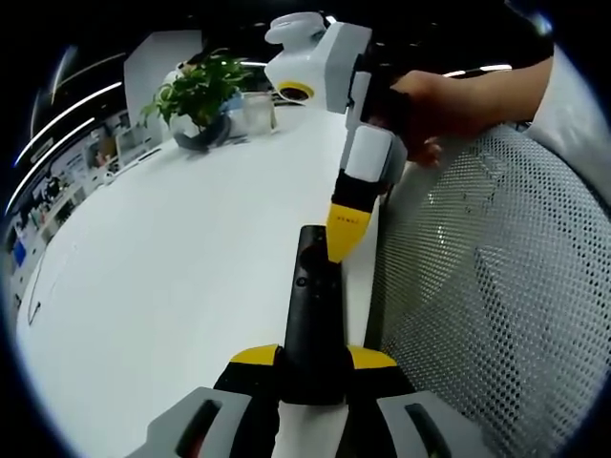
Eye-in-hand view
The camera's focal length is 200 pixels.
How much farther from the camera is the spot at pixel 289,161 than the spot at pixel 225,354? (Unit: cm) 23.0 centimeters
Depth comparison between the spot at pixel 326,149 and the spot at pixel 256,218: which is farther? The spot at pixel 326,149
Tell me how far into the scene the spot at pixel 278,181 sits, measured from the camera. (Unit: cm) 29.0 centimeters
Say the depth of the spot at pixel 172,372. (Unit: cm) 9.9 centimeters
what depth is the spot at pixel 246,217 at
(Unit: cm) 22.8 centimeters
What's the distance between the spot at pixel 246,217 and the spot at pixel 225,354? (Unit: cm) 15.8 centimeters
